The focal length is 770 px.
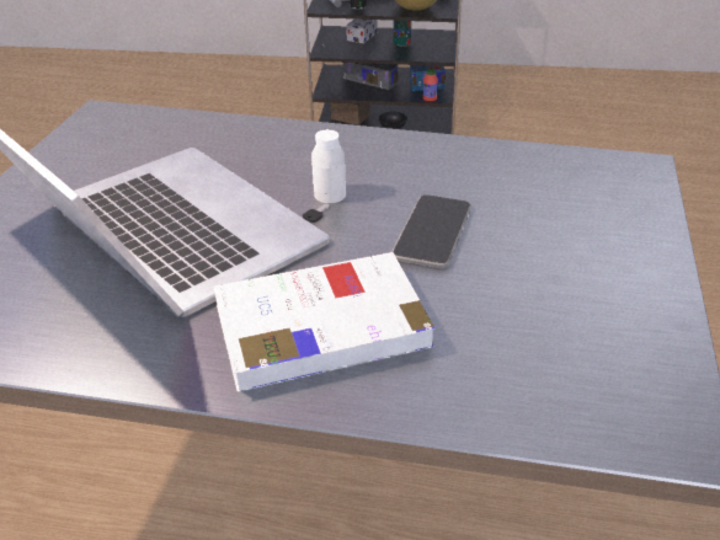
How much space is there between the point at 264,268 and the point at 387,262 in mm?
147

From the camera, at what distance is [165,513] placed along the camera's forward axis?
1796mm

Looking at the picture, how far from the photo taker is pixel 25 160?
0.782 meters

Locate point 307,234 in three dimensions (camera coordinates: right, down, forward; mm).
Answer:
(-67, -45, 985)

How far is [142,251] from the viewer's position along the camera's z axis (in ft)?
3.151

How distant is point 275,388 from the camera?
0.789 m

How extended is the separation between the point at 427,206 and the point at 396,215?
0.044m

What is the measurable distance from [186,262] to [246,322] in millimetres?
157

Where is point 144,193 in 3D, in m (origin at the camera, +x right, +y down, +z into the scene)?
(-0.290, -0.103, 1.067)

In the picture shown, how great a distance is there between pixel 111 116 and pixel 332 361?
2.301 ft

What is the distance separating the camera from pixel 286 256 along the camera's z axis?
94.8 centimetres

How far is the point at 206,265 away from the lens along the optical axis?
36.84 inches

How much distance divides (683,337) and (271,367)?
1.475 ft

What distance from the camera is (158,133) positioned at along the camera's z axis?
123.5 centimetres

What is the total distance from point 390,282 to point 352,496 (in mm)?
1069

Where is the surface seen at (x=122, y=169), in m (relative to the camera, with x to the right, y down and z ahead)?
(-0.343, -0.146, 1.147)

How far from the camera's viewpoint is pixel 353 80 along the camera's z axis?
290.7 cm

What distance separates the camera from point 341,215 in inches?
40.91
